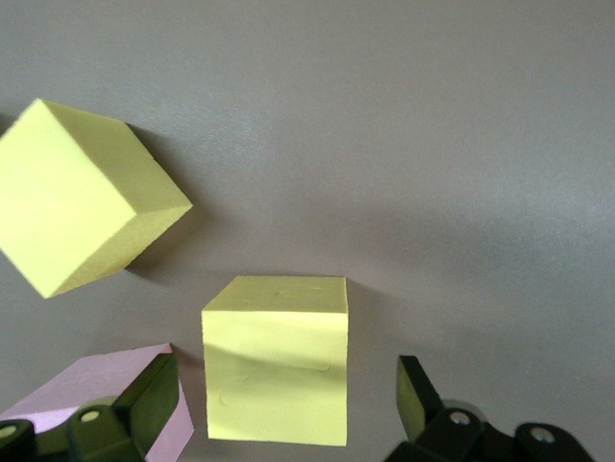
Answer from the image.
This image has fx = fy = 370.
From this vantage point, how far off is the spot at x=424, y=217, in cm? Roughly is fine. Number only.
20
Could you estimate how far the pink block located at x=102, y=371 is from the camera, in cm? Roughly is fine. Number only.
21
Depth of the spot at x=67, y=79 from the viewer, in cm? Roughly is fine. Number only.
21
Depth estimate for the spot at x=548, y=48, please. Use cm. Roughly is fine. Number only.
19
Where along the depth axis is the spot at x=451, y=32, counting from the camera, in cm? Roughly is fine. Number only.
19
